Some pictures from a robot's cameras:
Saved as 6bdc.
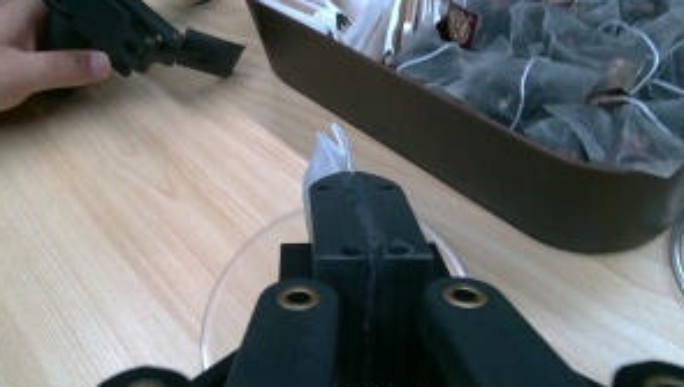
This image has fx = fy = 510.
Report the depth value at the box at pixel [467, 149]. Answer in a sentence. I'd say 8.5 inches.
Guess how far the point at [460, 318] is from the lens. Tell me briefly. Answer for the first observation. About 2.7 inches.
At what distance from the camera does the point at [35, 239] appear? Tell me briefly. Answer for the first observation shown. Roughly 11.0 inches from the viewpoint.
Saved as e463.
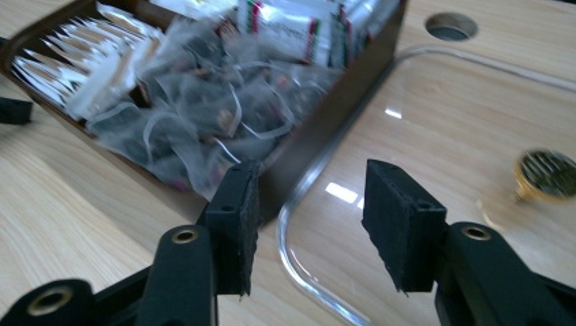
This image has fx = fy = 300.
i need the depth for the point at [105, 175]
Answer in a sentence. The depth is 9.2 inches.
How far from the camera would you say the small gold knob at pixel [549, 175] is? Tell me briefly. Looks like 6.5 inches.
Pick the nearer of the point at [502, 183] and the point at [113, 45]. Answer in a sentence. The point at [502, 183] is nearer.
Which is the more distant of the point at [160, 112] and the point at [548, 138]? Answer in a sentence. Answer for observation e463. The point at [548, 138] is more distant.
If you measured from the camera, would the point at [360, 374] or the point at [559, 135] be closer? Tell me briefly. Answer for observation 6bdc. Going with the point at [360, 374].
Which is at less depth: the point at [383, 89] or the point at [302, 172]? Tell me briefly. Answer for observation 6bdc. Should be the point at [383, 89].
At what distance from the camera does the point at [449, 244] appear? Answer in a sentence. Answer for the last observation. That's 2.6 inches.
